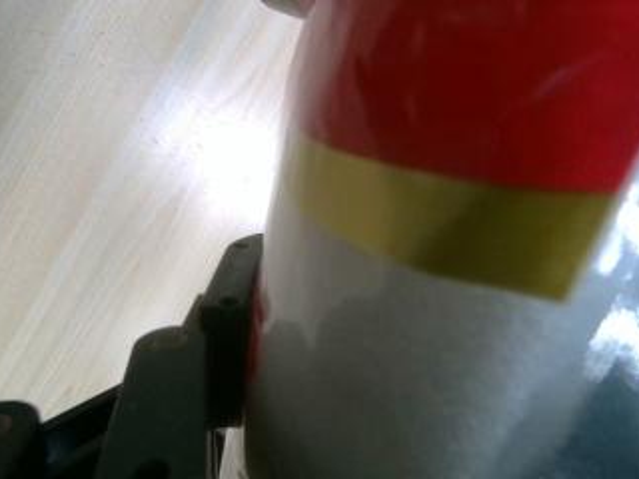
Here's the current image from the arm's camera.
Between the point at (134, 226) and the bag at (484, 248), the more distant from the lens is the point at (134, 226).
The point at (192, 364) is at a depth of 7 cm.
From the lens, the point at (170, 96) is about 23 cm away.
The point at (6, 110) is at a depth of 16 cm.
